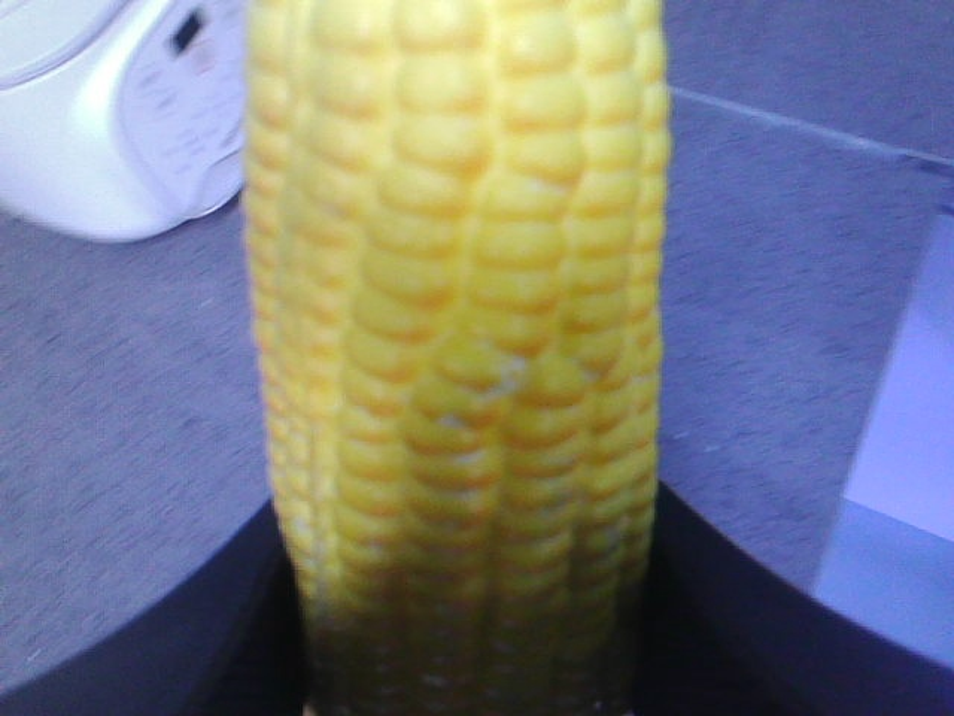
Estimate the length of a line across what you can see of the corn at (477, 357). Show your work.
Actual size ≈ 4.7 cm
Edge pixels: (261, 357), (659, 357)
Size in the image = 659 − 261 = 398 px
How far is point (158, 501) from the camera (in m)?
0.439
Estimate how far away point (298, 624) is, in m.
0.100
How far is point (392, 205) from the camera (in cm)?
7.5
